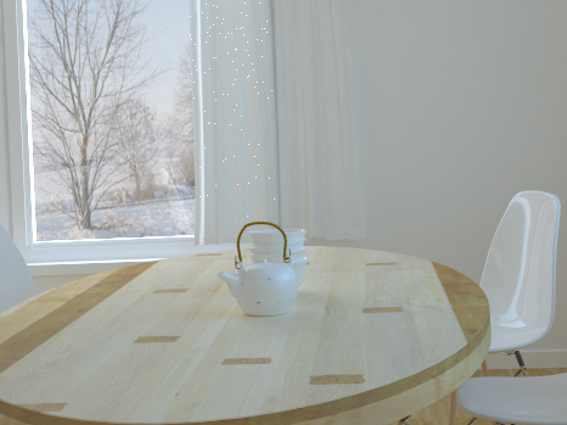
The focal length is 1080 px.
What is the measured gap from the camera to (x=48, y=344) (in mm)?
2288

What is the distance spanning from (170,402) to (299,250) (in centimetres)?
104

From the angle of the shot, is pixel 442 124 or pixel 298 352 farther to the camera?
pixel 442 124

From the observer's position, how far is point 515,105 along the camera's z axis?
4917 mm

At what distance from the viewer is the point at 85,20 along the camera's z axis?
512cm

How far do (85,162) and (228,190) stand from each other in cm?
76

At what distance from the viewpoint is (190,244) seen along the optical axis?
5147mm

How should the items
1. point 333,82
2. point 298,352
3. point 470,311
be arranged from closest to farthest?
point 298,352 → point 470,311 → point 333,82

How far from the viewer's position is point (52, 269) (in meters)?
5.10

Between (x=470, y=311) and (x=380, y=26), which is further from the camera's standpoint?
(x=380, y=26)

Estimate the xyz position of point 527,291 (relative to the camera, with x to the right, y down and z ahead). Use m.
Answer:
(0.76, 0.24, 3.48)

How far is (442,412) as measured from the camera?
4.36 metres

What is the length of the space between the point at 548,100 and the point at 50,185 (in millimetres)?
2376

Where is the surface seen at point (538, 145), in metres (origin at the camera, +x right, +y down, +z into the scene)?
(1.15, -0.31, 4.92)

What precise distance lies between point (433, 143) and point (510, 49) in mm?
549

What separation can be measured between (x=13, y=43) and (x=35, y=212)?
830 mm

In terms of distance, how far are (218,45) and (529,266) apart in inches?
78.4

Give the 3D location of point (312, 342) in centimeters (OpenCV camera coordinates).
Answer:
(6, 25, 219)

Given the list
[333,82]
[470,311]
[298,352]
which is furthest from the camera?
[333,82]

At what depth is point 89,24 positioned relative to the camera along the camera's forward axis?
5.13m

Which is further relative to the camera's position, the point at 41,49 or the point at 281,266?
the point at 41,49

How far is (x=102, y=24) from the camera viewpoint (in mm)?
5118

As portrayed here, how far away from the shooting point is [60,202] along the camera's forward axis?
17.1ft
